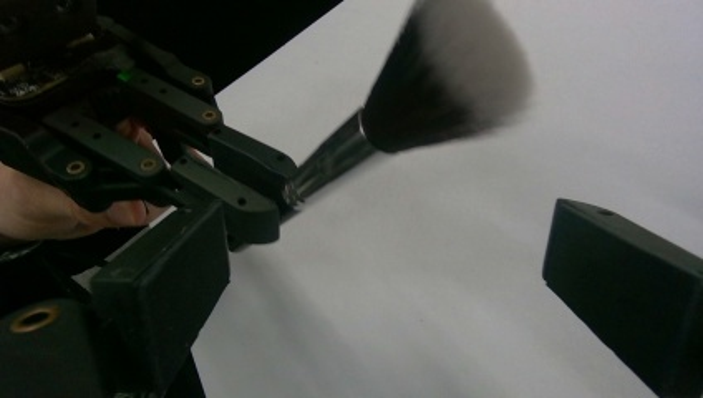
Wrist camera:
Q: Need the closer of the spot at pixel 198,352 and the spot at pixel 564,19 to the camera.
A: Looks like the spot at pixel 198,352.
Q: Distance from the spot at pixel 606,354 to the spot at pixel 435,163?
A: It's about 15.1 cm.
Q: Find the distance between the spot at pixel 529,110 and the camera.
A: 26.2 cm, roughly.
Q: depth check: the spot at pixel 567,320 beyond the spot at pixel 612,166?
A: no
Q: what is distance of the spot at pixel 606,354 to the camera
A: 16.3 cm.
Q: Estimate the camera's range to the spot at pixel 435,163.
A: The spot at pixel 435,163 sits about 26.6 cm away.
